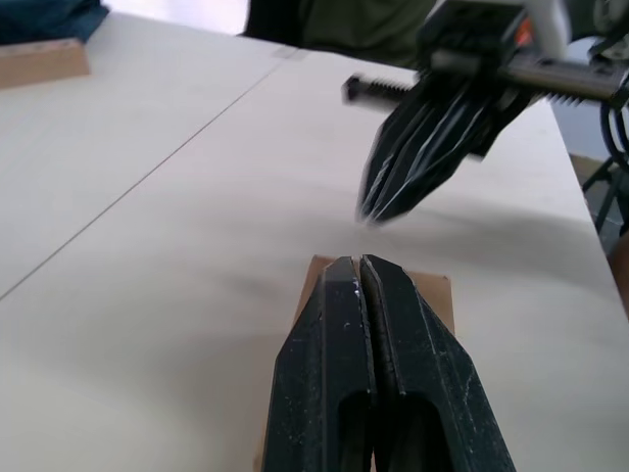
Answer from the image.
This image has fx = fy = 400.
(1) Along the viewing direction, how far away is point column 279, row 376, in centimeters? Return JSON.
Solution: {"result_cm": 6.2}
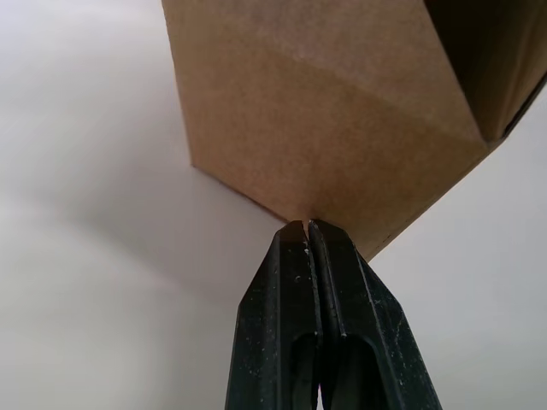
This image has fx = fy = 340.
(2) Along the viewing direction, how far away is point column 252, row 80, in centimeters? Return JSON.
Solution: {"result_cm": 6.9}
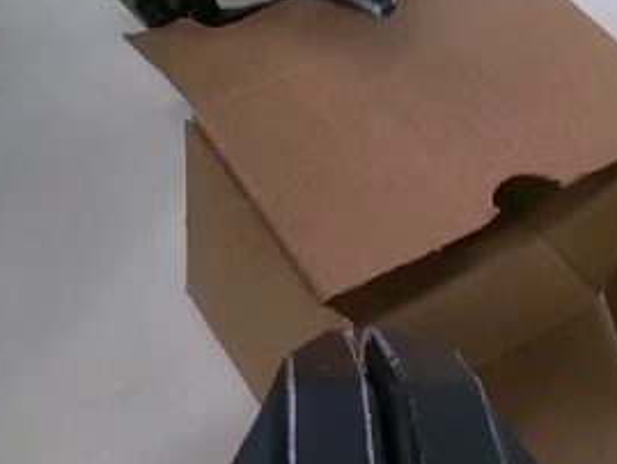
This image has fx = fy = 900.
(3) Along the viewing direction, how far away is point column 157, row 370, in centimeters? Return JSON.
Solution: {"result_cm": 24.5}
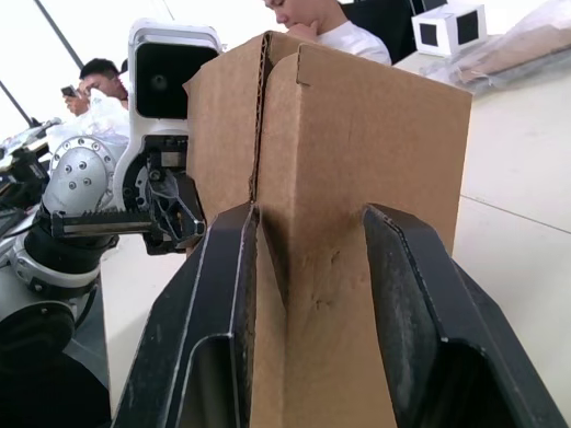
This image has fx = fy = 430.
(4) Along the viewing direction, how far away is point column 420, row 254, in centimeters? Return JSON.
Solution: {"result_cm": 7.1}
